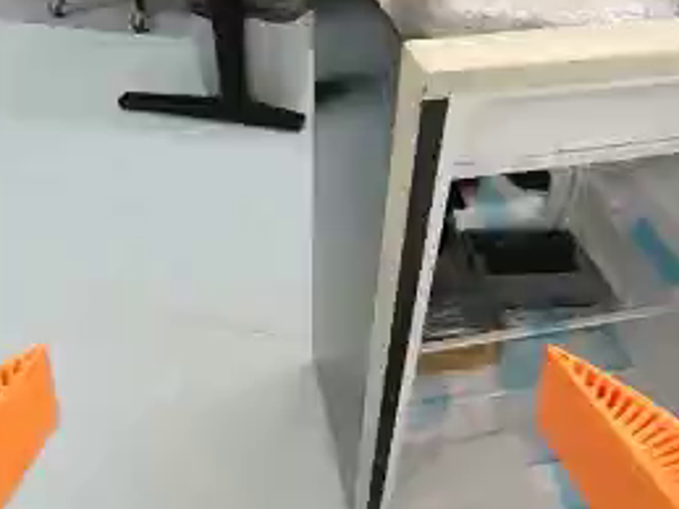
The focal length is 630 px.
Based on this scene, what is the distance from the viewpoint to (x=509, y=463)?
0.99 m

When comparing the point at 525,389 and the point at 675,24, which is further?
the point at 525,389

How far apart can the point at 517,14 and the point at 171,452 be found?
0.84 metres

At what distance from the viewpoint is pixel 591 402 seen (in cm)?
15.8

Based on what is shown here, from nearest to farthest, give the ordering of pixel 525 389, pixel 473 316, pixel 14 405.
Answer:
pixel 14 405 < pixel 473 316 < pixel 525 389

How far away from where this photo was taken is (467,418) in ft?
3.09

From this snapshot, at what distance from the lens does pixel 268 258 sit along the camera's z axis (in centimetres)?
135.6

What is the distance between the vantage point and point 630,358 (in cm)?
92.5

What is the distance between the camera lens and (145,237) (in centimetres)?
137.7

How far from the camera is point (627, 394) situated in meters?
0.16

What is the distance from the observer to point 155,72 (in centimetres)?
194.7

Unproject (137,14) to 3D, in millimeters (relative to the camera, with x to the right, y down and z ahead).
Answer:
(-729, -865, 2172)

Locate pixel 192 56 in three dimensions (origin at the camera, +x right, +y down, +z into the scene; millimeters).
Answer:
(-490, -658, 2022)

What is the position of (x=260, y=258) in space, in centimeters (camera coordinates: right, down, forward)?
(-17.3, 0.8, 135.5)

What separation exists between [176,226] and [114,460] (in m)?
0.57

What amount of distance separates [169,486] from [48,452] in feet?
0.69

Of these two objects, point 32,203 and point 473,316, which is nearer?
point 473,316

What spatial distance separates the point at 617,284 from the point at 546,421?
817mm

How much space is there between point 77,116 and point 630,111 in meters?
1.57

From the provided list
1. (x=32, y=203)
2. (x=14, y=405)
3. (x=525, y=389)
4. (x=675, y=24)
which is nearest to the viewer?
(x=14, y=405)

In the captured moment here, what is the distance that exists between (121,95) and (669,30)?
1625 mm

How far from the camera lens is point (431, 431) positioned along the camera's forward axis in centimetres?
92.8
